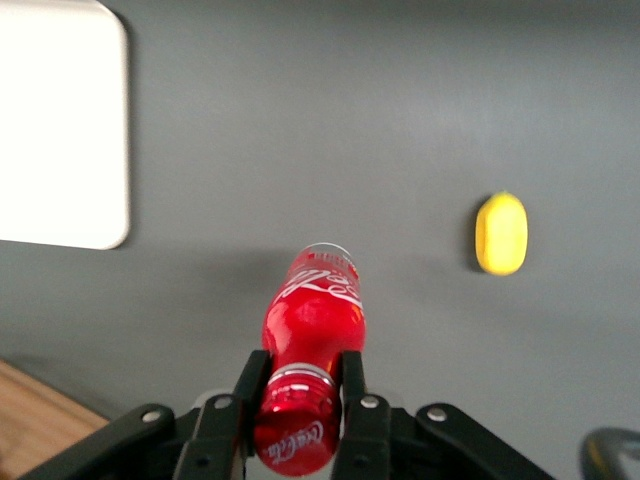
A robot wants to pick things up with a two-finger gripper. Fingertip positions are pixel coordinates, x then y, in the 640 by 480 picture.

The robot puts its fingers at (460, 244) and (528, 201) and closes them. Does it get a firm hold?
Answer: Yes

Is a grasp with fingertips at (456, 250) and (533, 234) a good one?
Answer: Yes

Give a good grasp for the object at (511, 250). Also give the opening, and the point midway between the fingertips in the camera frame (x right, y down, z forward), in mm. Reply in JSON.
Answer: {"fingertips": [[456, 225], [533, 240]], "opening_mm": 90, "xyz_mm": [193, -9, 433]}

